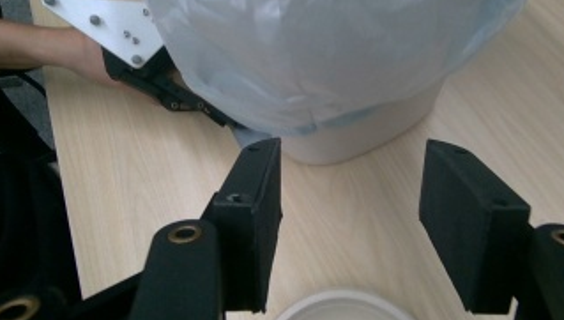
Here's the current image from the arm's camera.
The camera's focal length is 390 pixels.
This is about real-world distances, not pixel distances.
range pixel (547,200) to pixel (184,126):
13.9 in.
pixel (184,126) compared to pixel (435,53), nearer:
Pixel (435,53).
pixel (471,68) camera depth:
15.1 in.
distance camera to pixel (547,200):
12.6 in.
pixel (448,55) distance from lens:
8.1 in.
closer to camera (pixel (75,15) vs pixel (350,92)):
Pixel (350,92).
line length pixel (435,53) to pixel (471,68):
8.9 in.
pixel (350,92) to pixel (75,15) straight line:
7.6 in.
